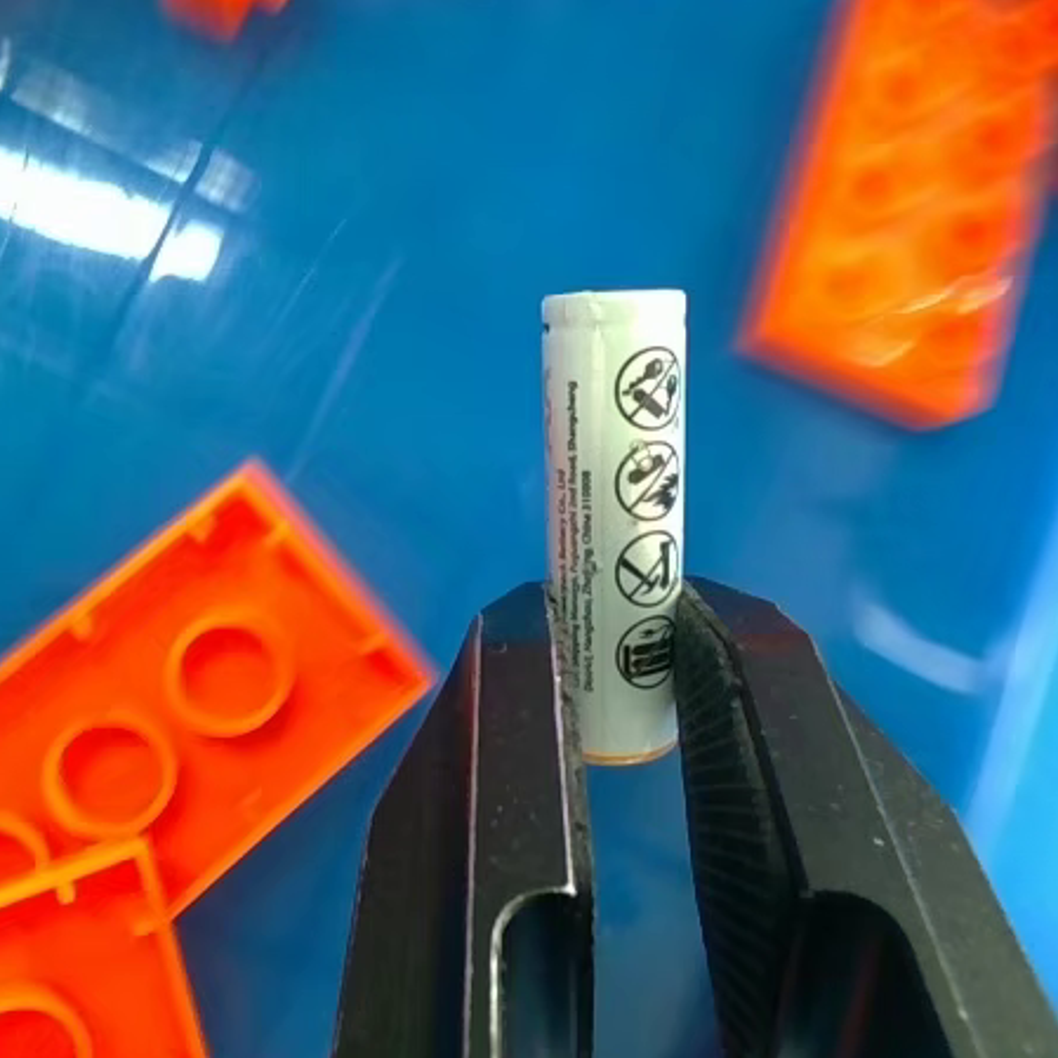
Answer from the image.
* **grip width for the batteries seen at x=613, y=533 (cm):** 1.4
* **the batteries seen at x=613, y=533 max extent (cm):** 4.8
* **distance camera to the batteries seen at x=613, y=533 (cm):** 9.2
